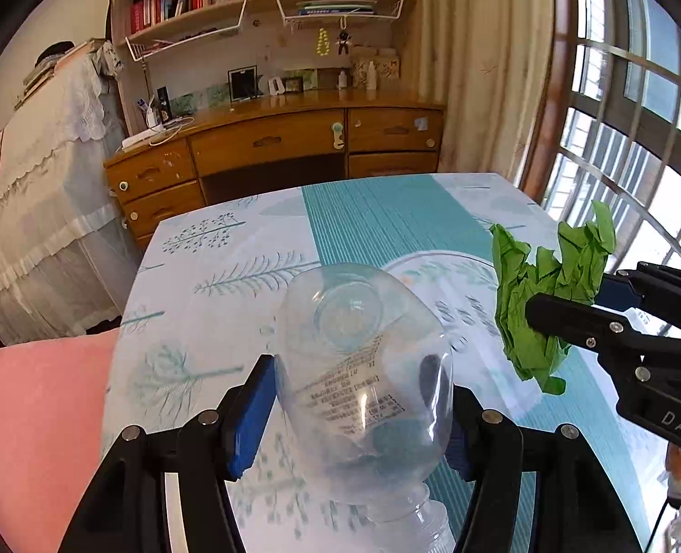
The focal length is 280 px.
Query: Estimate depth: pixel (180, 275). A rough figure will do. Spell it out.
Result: Three hundred twenty-one millimetres
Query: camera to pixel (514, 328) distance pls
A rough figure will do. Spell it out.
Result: One hundred thirty-three millimetres
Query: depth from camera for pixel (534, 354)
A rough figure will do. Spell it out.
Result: One hundred twenty-four millimetres
